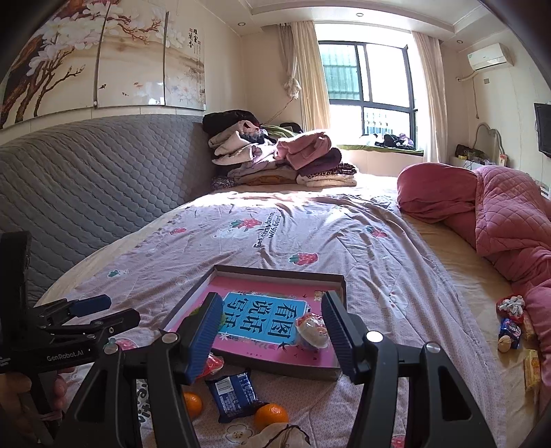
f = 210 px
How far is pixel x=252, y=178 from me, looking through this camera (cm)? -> roughly 138.8 cm
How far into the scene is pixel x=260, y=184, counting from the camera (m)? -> roughly 1.381 m
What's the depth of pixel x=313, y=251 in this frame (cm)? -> roughly 57.4 cm
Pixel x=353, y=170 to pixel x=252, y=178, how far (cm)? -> roughly 68.0 cm
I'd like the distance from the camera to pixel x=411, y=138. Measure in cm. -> roughly 265.5 cm
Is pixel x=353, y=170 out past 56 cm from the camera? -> yes
